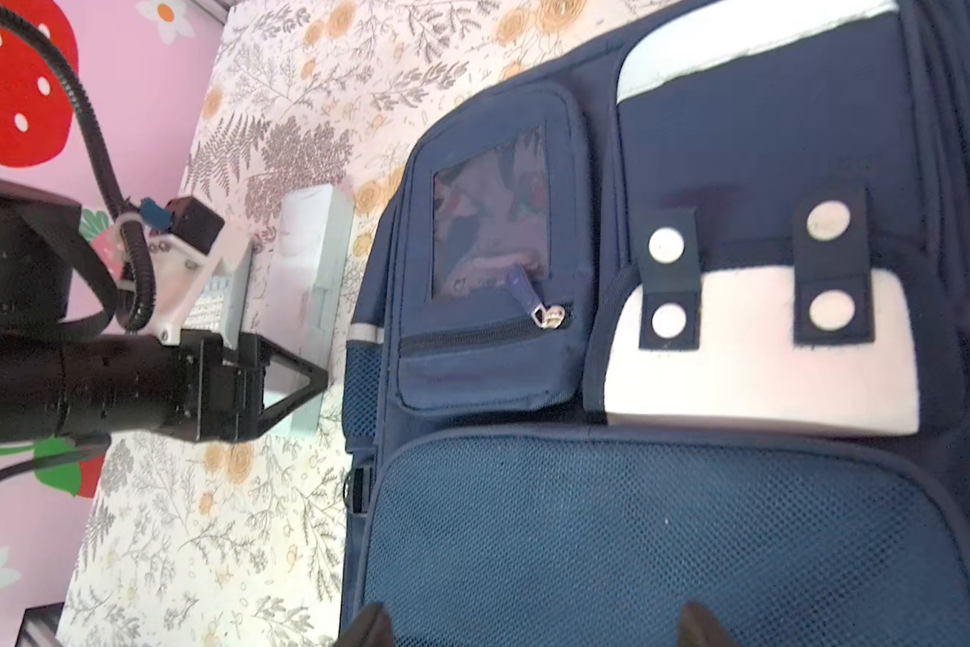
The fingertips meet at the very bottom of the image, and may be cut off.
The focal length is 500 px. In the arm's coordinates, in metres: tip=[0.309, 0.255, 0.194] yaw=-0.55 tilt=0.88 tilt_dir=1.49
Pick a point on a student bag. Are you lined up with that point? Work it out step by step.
Student bag: at (717, 532)
Going straight down, the gripper lands at: (664, 571)
Gap right in the picture: about 0.020 m
Gap up in the picture: about 0.013 m
Picture right, in the arm's axes = (cos(yaw), sin(yaw)) = (cos(-0.55), sin(-0.55)) = (0.853, -0.523)
Picture up, in the arm's axes = (-sin(yaw), cos(yaw)) = (0.523, 0.853)
Move = gap right * picture right + gap up * picture up = 0.020 * (0.853, -0.523) + 0.013 * (0.523, 0.853) = (0.024, 0.001) m
New position = tip + move = (0.309, 0.255) + (0.024, 0.001) = (0.333, 0.256) m
Distance to move = sqrt(0.024^2 + 0.001^2) = 0.024 m
Lined up (within 0.02 m)? 0.024 >= 0.02, so no
